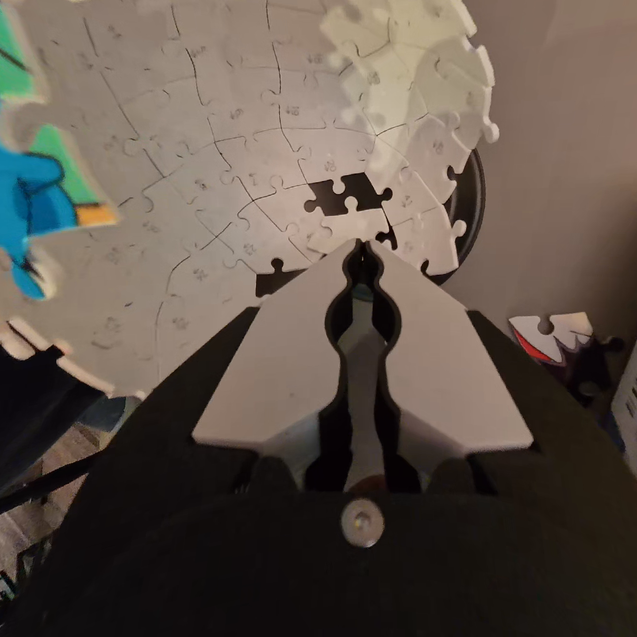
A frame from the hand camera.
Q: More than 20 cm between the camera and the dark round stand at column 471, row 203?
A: no
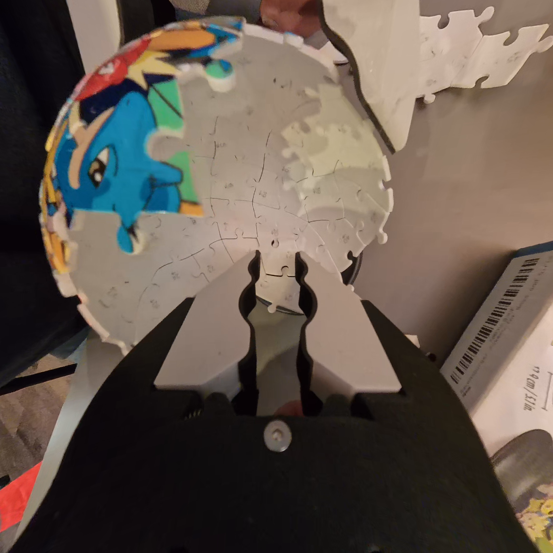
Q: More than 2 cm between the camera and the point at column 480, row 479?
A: yes
